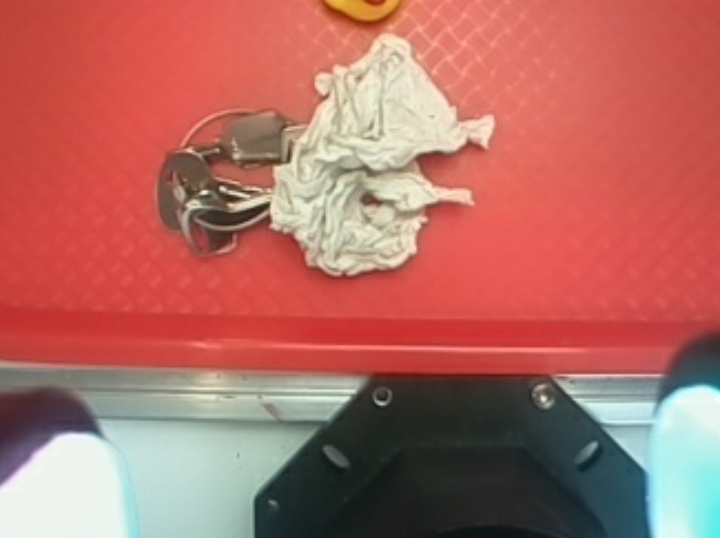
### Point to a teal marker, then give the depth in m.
I can't find the teal marker in this picture.

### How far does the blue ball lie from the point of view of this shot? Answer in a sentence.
I don't see the blue ball anywhere in the frame.

### Does this frame include the white paper? (yes/no)
Yes

### Along the viewing direction, how far away is the surface at (535, 435)? Answer in a sentence.
That's 0.261 m.

### depth of the surface at (597, 288)
Tell me briefly.
Looks like 0.278 m.

